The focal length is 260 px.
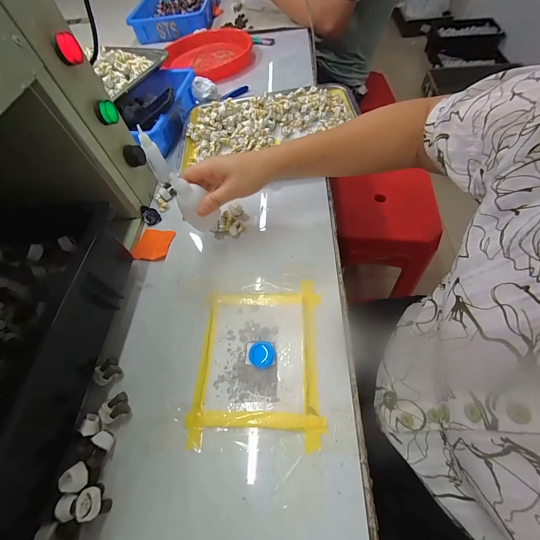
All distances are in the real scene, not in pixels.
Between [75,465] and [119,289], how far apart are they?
0.199 metres

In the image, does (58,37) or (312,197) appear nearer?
(58,37)

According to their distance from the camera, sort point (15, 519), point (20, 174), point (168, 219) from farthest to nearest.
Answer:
point (168, 219) → point (20, 174) → point (15, 519)

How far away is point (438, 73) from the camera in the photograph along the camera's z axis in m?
1.999

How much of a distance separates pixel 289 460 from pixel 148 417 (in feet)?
0.508

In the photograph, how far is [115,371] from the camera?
0.297m

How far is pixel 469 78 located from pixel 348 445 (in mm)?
2884

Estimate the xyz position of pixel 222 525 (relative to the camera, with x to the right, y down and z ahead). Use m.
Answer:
(-0.041, 0.222, 0.223)

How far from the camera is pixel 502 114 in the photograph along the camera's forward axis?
216 mm

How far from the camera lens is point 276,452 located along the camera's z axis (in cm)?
24.9

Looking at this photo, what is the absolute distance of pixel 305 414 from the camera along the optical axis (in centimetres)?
26.2

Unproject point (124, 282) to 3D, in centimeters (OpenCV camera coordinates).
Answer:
(-21.0, 1.8, 36.8)

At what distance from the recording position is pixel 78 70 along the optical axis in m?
0.306

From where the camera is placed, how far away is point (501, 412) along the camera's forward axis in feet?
0.602

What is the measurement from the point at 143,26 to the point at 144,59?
397 millimetres

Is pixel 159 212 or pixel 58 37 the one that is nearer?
pixel 58 37

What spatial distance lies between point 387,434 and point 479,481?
0.352 feet

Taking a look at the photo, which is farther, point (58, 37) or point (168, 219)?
point (168, 219)

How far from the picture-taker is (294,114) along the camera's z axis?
1.708ft

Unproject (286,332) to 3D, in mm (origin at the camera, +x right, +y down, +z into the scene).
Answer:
(20, 75, 307)

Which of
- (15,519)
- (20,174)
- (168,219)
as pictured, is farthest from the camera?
(168,219)

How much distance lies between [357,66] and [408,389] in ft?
3.586

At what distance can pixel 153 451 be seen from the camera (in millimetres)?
259
